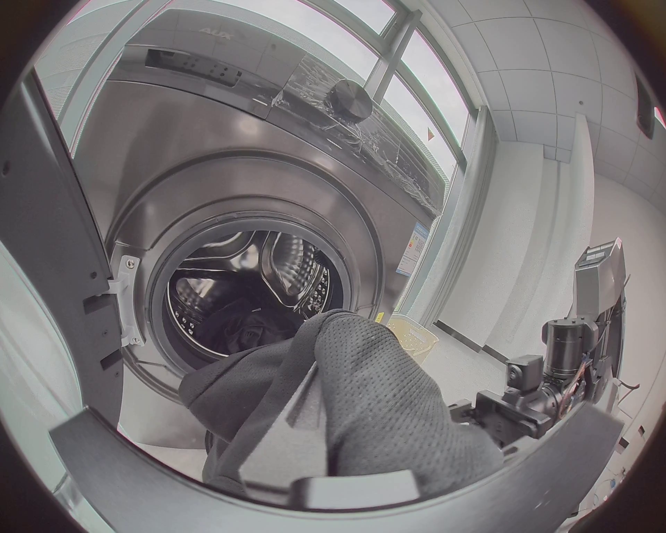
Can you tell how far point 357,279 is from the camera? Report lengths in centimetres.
about 31.0 cm
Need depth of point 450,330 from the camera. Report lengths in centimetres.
about 199.2 cm
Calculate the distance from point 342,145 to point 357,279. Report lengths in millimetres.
about 209 mm
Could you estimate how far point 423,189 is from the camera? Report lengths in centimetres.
about 29.4 cm
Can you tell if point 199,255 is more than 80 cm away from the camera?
nope
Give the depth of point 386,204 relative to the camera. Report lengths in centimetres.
about 27.2 cm
